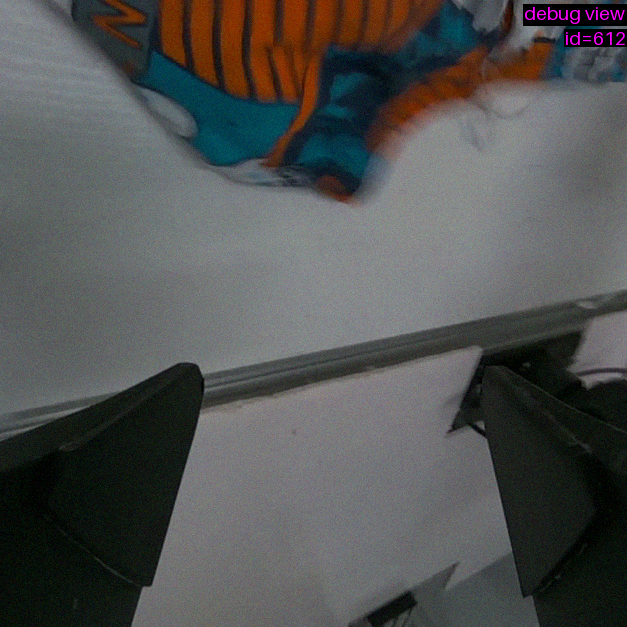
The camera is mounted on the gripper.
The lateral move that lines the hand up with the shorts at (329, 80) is 10 mm to the left.
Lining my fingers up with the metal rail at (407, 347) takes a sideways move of 51 mm to the right.
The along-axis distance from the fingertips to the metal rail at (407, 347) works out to 200 mm.
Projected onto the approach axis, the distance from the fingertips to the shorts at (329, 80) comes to 184 mm.
